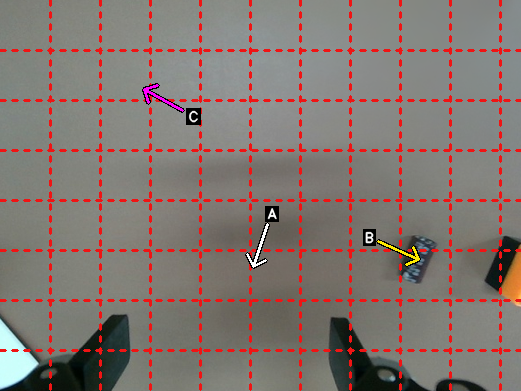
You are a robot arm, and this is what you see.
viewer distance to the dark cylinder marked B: 469 mm
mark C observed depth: 434 mm
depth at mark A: 494 mm
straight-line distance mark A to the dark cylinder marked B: 229 mm
